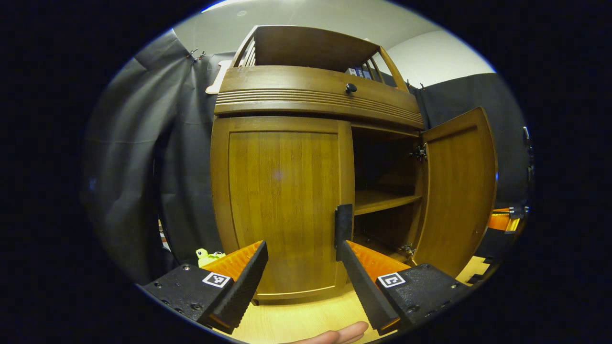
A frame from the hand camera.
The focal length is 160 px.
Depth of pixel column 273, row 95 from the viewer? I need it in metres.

Its depth is about 0.254m.

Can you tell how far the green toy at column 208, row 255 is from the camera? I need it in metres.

Close to 0.313m.

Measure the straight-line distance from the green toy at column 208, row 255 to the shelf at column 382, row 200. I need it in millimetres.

Close to 536mm.

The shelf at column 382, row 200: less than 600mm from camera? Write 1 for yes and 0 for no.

1

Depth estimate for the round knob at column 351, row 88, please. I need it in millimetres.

273mm or so.

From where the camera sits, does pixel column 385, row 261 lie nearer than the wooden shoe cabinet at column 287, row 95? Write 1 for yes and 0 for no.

1

